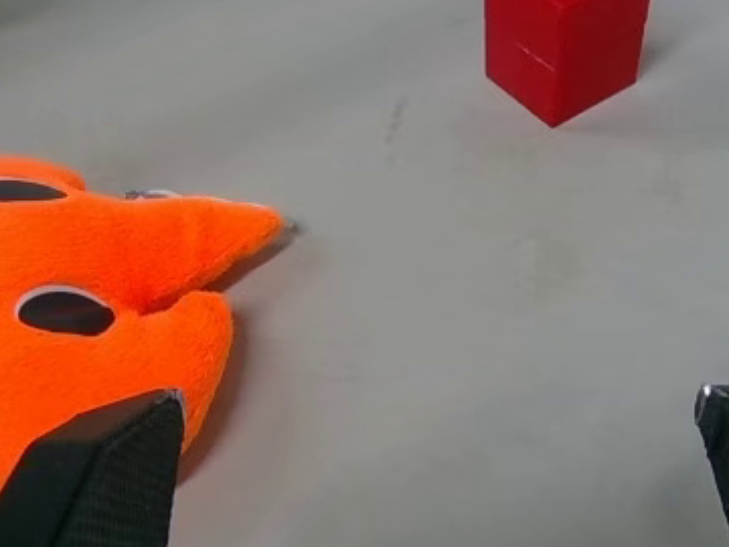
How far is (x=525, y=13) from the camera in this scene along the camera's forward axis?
0.21m

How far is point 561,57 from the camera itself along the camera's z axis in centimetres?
20.6

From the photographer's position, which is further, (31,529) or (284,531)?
(284,531)

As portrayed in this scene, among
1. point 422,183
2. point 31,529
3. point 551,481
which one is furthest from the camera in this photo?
point 422,183

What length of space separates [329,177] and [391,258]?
0.03 meters

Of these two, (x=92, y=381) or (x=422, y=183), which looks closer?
(x=92, y=381)

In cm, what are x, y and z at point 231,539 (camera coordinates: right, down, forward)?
(-2.6, 5.2, 15.3)

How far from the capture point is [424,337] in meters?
0.18

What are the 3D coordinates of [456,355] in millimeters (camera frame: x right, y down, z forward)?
(20, 18, 173)

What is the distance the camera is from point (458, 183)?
0.678 feet

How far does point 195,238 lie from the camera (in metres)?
0.18

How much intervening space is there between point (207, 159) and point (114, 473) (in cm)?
15.7

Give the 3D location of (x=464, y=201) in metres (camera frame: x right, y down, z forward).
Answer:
(0.025, -0.018, 0.202)

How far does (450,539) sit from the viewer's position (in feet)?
0.48

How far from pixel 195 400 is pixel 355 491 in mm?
37

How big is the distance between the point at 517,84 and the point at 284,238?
0.08m

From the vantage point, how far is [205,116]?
0.778 ft

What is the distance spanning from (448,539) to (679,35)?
162 millimetres

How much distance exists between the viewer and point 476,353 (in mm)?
172

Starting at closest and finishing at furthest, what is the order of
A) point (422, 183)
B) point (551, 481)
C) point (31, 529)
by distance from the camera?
point (31, 529) < point (551, 481) < point (422, 183)

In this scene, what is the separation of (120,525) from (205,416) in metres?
0.09

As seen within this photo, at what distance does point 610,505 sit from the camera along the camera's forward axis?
143 mm

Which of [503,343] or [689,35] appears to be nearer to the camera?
[503,343]
